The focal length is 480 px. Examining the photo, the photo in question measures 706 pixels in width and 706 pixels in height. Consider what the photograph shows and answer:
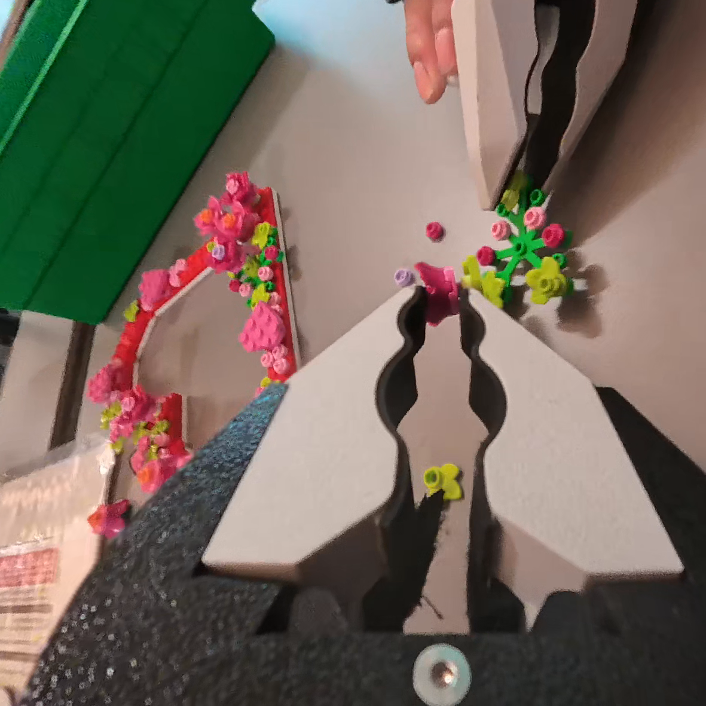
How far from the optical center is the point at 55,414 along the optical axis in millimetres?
435

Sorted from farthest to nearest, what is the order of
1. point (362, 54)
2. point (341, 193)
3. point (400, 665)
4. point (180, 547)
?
point (362, 54) → point (341, 193) → point (180, 547) → point (400, 665)

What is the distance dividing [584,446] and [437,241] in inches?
5.65

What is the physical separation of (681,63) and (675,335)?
100 mm

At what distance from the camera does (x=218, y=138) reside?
389 mm

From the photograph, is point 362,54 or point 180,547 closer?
point 180,547

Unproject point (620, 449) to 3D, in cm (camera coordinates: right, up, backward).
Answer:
(4.6, -1.6, -7.5)

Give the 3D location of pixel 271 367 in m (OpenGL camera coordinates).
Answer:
(-0.036, -0.006, -0.244)

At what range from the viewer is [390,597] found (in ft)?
0.563

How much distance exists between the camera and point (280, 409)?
0.094 m

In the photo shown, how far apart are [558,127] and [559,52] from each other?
2.7 cm

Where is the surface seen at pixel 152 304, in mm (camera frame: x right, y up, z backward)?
(-127, 33, -347)

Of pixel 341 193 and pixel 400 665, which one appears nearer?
pixel 400 665

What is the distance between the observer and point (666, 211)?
0.457ft

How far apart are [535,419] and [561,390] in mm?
10

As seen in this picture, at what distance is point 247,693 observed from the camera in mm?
52

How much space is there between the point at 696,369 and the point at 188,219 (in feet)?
1.158

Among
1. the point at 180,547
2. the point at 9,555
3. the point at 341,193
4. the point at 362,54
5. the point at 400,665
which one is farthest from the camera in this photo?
the point at 9,555

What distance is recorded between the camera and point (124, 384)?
0.350 meters

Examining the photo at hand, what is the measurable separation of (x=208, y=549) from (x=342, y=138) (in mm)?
255

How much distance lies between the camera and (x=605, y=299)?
146 millimetres

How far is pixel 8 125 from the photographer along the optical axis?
1.604 feet
